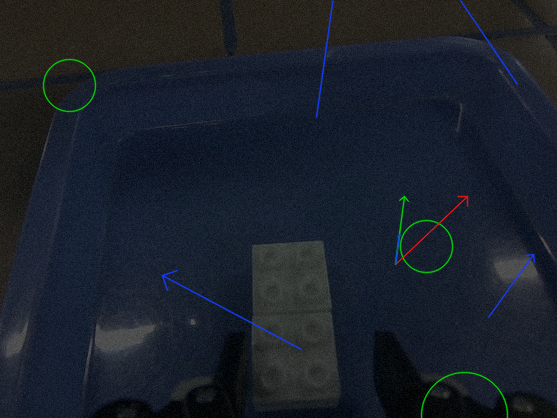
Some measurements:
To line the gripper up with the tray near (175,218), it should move seven centimetres left and five centimetres up.
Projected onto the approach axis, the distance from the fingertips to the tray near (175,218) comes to six centimetres.
